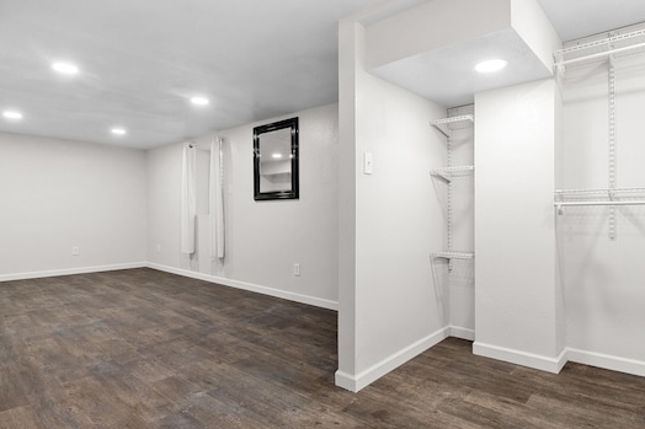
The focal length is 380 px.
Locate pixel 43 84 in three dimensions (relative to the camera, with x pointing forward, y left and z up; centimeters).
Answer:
(339, 256, 120)

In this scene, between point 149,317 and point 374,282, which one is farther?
point 149,317

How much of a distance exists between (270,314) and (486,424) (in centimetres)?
248

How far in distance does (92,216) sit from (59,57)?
436cm

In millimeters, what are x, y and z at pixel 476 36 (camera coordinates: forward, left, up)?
(1959, -786, 912)

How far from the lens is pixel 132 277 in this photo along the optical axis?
6.08 metres

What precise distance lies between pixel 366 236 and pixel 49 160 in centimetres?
599

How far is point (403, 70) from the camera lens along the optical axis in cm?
240

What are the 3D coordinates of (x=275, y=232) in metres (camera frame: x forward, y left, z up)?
(4.88, 0.61, -0.23)

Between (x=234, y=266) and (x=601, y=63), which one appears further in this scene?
(x=234, y=266)

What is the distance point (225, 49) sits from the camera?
2753 mm

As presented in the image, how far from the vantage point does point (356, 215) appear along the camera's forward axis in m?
2.29

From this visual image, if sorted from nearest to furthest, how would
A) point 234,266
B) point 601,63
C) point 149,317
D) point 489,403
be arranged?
1. point 489,403
2. point 601,63
3. point 149,317
4. point 234,266

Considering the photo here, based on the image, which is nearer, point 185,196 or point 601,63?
point 601,63

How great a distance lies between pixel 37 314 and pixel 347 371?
3503mm

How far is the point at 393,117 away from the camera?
2.62m

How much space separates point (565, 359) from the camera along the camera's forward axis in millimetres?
2703

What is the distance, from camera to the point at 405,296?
2.77 metres

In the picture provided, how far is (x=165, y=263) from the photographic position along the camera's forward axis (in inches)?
265

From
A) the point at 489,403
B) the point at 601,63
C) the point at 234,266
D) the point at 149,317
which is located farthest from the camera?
the point at 234,266

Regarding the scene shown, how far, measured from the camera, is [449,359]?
9.20 feet

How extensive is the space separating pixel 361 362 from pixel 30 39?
3.05 meters

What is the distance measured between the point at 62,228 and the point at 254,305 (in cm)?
400
